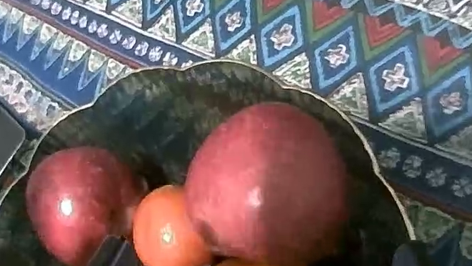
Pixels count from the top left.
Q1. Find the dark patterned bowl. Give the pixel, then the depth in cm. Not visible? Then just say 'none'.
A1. (366, 166), 17.6 centimeters

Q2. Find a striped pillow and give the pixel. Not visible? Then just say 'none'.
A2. none

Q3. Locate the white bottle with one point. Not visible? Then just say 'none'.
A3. none

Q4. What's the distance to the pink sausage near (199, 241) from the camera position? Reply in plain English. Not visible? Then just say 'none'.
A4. none

